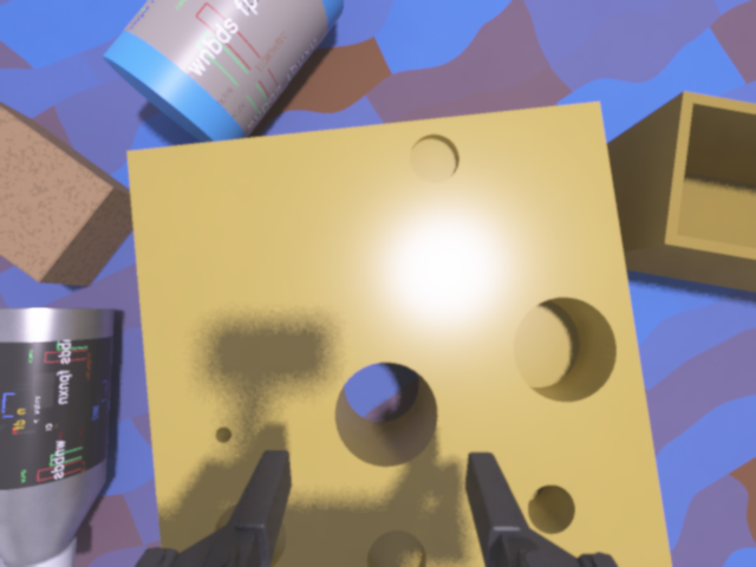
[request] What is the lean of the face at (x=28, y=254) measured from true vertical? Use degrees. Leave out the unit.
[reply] 90
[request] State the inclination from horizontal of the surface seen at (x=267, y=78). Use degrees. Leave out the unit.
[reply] 77
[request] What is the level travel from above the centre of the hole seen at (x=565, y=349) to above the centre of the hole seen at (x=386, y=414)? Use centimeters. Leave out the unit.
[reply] 8.4
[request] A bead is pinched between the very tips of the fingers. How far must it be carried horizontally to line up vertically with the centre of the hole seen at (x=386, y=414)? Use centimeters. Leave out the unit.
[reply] 0.7
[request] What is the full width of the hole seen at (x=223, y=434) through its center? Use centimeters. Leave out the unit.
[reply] 0.7
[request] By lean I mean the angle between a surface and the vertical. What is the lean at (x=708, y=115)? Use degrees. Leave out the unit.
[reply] 0
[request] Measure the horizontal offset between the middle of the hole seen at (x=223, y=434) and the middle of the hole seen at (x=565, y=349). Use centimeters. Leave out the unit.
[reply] 15.4
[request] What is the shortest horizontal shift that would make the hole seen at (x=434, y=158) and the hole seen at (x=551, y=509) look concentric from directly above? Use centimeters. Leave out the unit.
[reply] 16.2
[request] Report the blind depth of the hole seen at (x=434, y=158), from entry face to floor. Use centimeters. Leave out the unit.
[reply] 0.4
